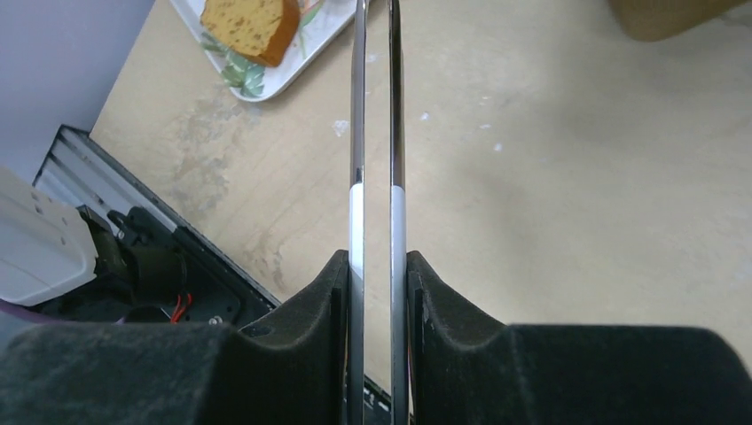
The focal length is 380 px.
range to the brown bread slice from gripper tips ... 13.9 inches
